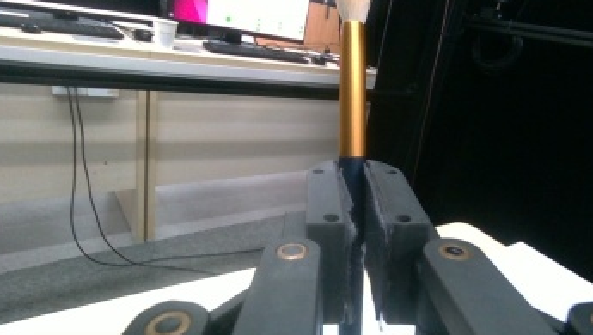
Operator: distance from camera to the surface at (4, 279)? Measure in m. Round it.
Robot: 1.23 m.
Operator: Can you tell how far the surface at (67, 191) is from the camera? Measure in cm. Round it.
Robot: 125 cm.
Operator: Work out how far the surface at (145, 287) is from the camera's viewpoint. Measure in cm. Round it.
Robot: 130 cm.
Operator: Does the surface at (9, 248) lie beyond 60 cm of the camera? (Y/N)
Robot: Y.
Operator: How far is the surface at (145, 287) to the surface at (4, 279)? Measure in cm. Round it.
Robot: 42 cm.
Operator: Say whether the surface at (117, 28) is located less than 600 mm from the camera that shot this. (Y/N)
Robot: N.
